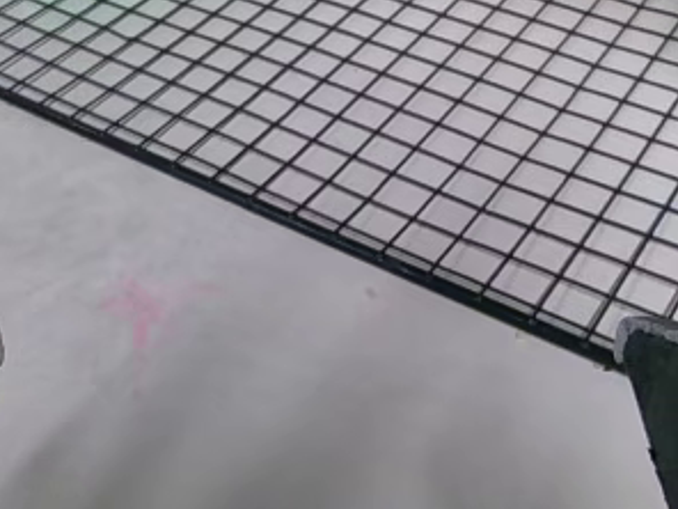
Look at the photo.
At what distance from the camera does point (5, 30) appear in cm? 28.4
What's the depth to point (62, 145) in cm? 24.7
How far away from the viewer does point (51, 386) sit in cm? 19.0
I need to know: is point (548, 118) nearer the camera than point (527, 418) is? No.
